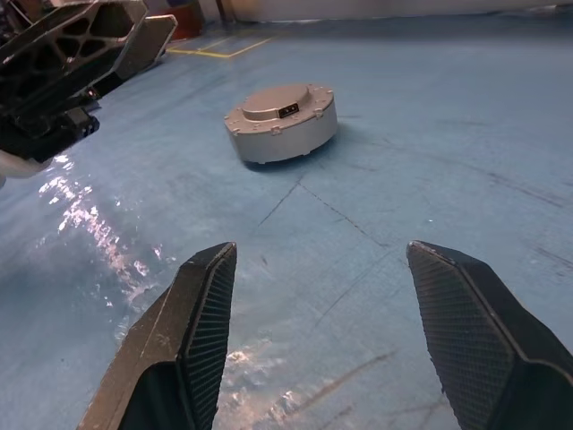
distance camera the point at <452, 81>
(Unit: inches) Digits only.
13.4
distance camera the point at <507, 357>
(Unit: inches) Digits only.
2.4
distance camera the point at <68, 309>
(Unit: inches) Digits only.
8.5
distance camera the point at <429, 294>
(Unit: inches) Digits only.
3.6
